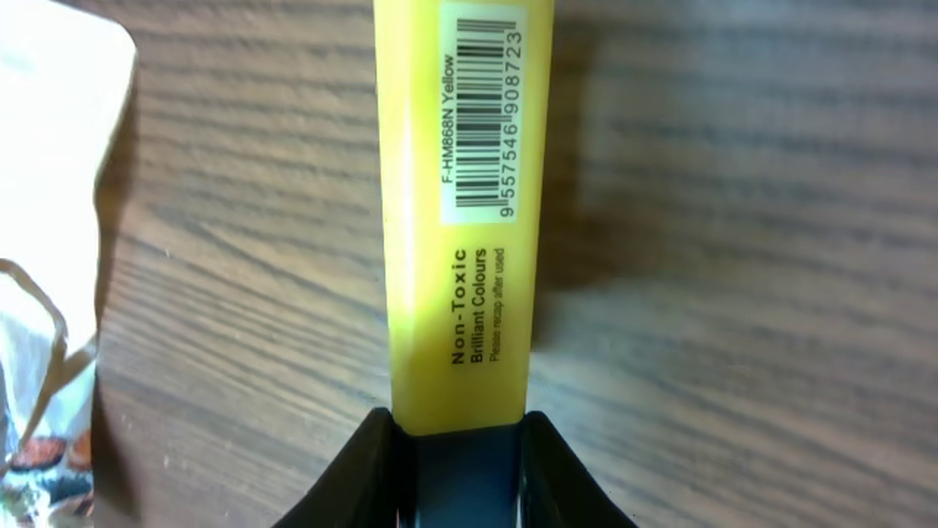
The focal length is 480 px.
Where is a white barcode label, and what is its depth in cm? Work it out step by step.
Pixel: (484, 28)
Endpoints: (441, 113), (522, 113)
Size in pixels = 522 − 441 = 81 px
Actual size ≈ 1.2 cm
Distance = focal length × actual size / size in pixels = 480 × 1.2 / 81 = 7.1 cm
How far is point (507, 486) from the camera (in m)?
0.09
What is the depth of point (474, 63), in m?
0.07
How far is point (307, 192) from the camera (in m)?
0.13
